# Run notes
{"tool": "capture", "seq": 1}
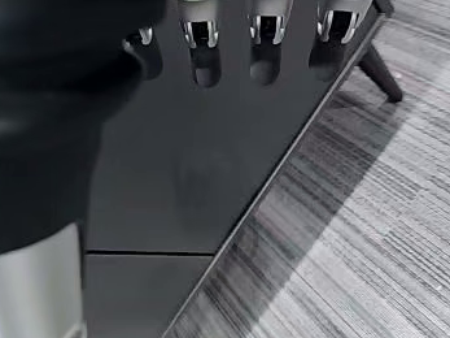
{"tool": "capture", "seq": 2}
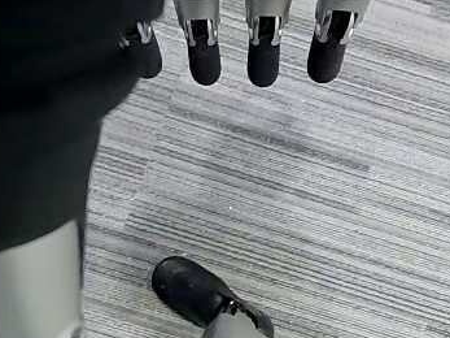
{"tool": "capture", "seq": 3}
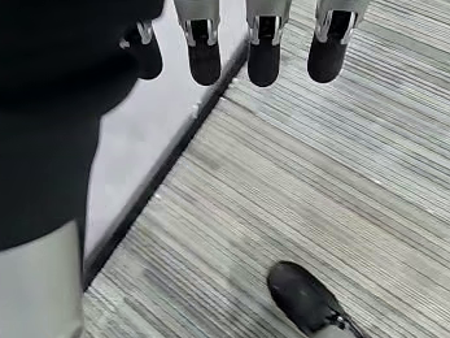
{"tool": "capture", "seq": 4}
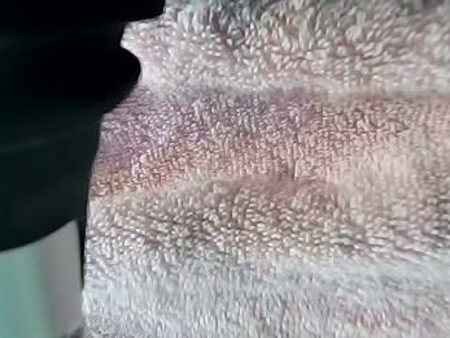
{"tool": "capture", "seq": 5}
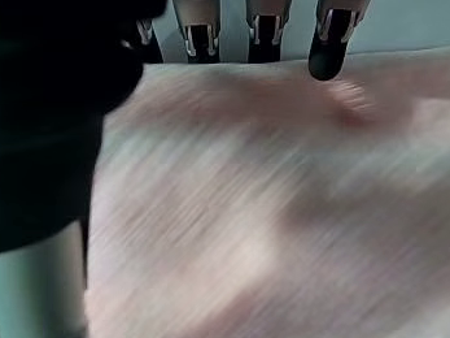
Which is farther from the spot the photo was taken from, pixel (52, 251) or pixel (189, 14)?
pixel (189, 14)
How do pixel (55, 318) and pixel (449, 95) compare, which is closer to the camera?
pixel (55, 318)
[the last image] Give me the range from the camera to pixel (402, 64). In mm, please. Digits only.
193
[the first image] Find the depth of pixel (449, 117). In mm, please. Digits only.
657
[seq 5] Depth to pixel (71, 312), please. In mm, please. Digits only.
81
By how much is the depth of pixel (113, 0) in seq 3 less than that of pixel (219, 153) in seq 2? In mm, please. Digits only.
559
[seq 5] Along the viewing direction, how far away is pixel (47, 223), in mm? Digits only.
67
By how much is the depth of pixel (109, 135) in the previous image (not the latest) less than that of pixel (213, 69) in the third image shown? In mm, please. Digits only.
52
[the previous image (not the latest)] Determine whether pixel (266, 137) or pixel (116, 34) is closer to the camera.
pixel (116, 34)
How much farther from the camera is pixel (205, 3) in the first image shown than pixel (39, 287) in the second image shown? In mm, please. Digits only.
69
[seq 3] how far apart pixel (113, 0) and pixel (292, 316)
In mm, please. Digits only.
583
